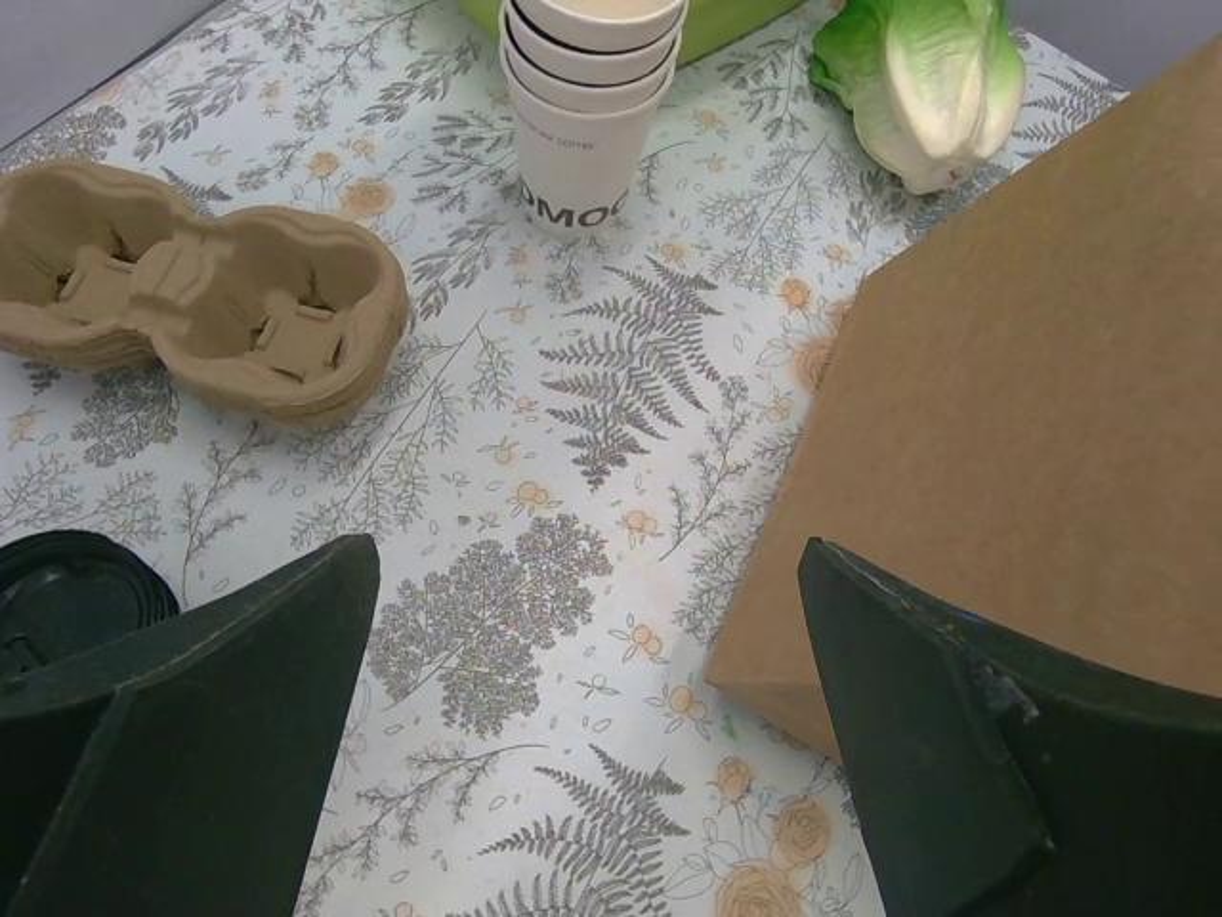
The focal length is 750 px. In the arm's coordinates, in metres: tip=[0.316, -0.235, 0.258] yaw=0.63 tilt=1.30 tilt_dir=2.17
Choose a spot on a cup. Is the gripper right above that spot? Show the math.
Cup: pixel (579, 157)
Going straight down, the gripper lands at: (538, 698)
Error right in the image: about 0.009 m
Error up in the image: about 0.260 m
Image right, in the arm's axes = (cos(yaw), sin(yaw)) = (cos(0.63), sin(0.63)) = (0.808, 0.589)
Image up, in the arm's axes = (-sin(yaw), cos(yaw)) = (-0.589, 0.808)
Move = error right * image right + error up * image up = 0.009 * (0.808, 0.589) + 0.260 * (-0.589, 0.808) = (-0.146, 0.215) m
New position = tip + move = (0.316, -0.235) + (-0.146, 0.215) = (0.170, -0.020) m
Distance to move = sqrt((-0.146)^2 + 0.215^2) = 0.260 m
Lined up (within 0.02 m)? 0.260 >= 0.02, so no
